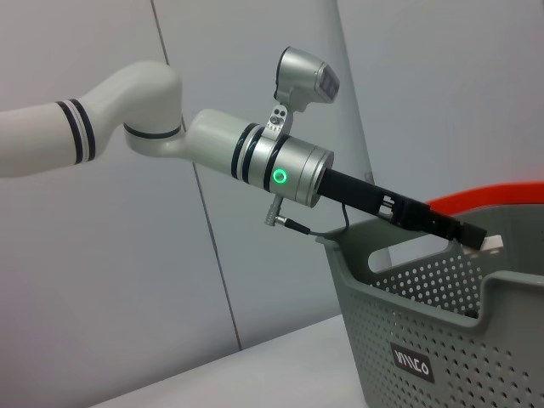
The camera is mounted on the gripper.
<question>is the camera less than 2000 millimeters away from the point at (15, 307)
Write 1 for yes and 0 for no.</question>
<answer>1</answer>
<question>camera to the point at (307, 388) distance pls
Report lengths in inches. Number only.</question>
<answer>25.2</answer>
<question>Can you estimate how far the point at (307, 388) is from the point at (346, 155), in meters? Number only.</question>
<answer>0.427</answer>
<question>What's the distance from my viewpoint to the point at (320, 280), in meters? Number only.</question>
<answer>0.911</answer>
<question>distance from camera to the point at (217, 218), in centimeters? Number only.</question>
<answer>85.3</answer>
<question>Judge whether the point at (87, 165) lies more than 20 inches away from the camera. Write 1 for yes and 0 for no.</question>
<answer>1</answer>
